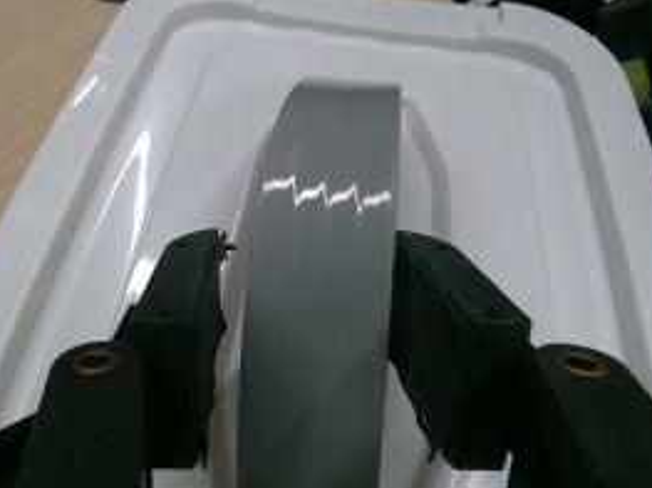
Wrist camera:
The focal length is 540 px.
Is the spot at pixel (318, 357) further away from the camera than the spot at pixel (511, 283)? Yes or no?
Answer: No.
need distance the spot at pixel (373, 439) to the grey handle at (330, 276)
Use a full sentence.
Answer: The real-world distance between the spot at pixel (373, 439) and the grey handle at (330, 276) is approximately 3 centimeters.
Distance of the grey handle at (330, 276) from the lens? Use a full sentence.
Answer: The estimated depth of the grey handle at (330, 276) from the camera is 10 centimeters.
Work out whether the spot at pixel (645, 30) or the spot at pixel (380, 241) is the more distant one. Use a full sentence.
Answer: Of the spot at pixel (645, 30) and the spot at pixel (380, 241), the one with the larger depth is the spot at pixel (645, 30).
